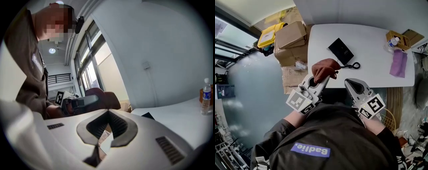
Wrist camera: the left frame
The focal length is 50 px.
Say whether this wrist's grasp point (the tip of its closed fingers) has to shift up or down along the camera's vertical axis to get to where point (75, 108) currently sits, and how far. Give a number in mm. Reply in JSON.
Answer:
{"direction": "down", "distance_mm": 28}

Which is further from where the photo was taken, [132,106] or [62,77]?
[62,77]

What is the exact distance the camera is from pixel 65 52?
2.912m

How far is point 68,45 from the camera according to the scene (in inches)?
89.58

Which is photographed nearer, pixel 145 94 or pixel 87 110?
pixel 87 110

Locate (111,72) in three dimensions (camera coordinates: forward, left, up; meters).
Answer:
(1.261, -0.109, 0.314)

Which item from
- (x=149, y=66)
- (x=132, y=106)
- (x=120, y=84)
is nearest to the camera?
(x=149, y=66)

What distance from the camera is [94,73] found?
178.2 cm

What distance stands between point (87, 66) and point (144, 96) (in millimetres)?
2204

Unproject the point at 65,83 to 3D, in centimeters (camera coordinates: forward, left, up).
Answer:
(356.8, 355.0, 5.3)

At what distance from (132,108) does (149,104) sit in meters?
0.239

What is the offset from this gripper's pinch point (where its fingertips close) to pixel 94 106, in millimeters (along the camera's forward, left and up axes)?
(56, 34, -24)

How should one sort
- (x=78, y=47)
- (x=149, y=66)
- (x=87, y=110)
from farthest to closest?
1. (x=78, y=47)
2. (x=149, y=66)
3. (x=87, y=110)

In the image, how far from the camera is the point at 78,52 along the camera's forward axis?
2.881 m

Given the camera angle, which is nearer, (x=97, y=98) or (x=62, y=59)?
(x=97, y=98)

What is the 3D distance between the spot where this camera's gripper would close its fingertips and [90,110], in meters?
0.083

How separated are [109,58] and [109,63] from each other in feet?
0.441

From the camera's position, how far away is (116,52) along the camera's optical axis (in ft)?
2.323

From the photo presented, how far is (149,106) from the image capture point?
51.8 cm

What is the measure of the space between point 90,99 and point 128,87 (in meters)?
0.634

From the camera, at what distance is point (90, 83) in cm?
211.4

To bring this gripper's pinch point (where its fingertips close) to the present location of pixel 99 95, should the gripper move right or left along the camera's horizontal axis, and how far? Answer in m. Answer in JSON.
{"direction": "left", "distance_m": 0.020}

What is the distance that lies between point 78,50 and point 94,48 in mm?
2509

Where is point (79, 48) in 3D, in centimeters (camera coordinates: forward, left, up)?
(270.3, 189.3, 245.1)

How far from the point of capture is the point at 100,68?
152.2 cm

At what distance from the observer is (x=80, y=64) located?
270.4 centimetres

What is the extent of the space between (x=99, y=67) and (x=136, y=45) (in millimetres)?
1215
